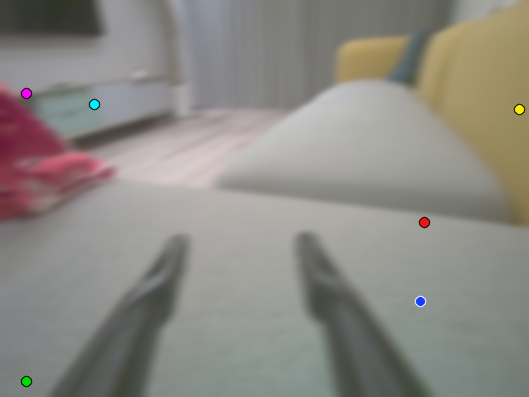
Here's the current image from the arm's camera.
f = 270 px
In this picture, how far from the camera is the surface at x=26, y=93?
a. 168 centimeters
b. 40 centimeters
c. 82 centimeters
a
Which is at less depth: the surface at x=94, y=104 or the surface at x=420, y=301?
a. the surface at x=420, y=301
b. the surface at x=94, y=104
a
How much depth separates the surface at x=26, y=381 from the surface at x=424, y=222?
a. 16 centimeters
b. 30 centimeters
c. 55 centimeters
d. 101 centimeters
a
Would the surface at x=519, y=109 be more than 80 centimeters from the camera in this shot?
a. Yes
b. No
b
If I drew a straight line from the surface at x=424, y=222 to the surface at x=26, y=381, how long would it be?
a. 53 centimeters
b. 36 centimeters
b
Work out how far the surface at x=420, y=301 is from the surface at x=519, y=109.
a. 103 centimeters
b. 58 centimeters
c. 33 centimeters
b
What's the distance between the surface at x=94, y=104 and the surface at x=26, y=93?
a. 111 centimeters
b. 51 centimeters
b
